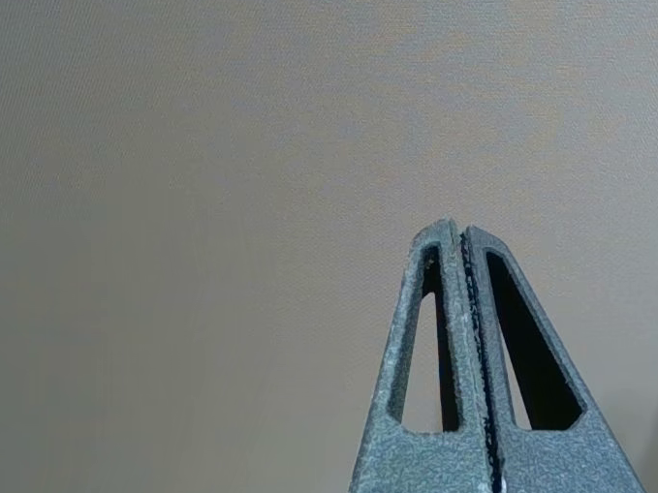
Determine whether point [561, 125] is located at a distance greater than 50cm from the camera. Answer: Nope
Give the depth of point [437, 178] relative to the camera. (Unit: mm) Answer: 367mm
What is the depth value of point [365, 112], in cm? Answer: 35cm
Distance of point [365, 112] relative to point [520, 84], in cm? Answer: 9cm
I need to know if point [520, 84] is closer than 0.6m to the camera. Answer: Yep
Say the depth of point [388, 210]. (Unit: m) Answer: 0.38m
